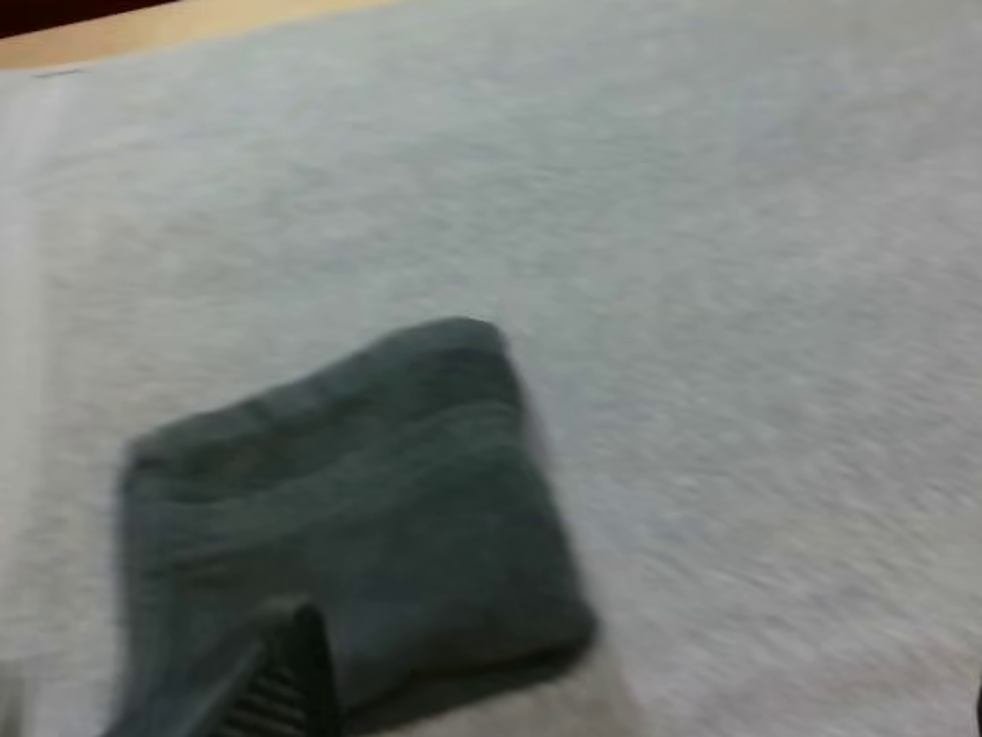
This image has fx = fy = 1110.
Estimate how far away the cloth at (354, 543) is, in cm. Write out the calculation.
True span ≈ 13.7 cm
Edge pixels: (129, 615), (545, 482)
Span in the image = √((545 − 129)² + (615 − 482)²) = 437 px
Depth = focal length × true span ÷ span in the image = 1110 × 13.7 ÷ 437 = 34.8 cm
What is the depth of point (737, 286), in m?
0.439
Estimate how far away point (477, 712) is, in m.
0.333
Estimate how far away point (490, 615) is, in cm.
32.7
